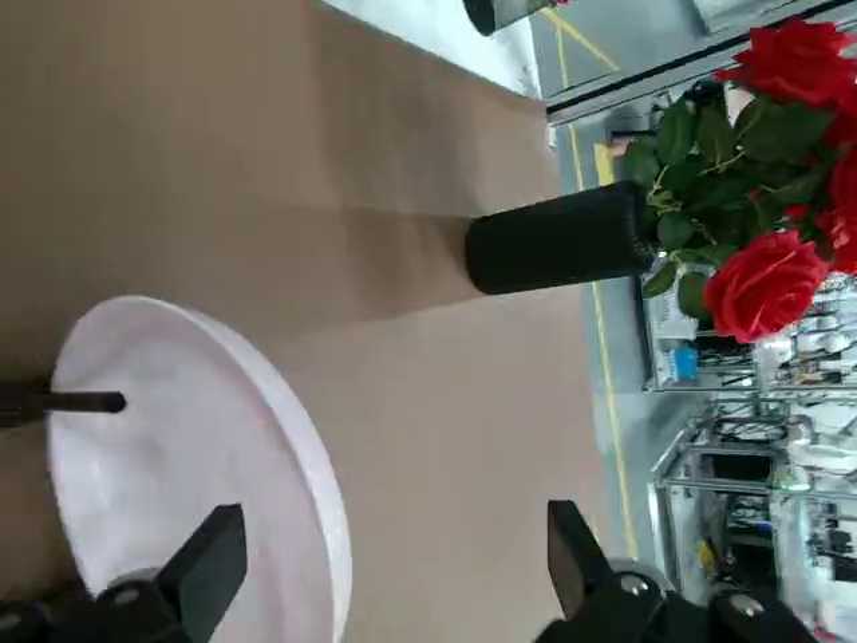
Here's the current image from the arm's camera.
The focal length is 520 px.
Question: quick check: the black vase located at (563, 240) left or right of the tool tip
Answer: right

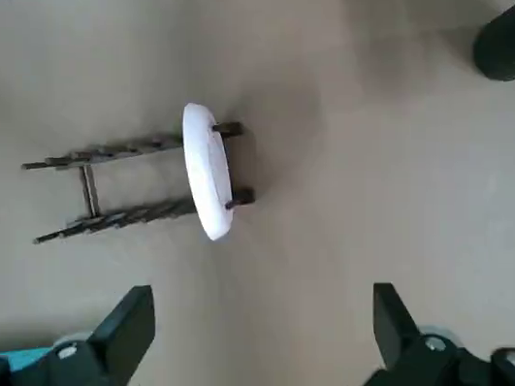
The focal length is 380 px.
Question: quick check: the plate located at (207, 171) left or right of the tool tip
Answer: left

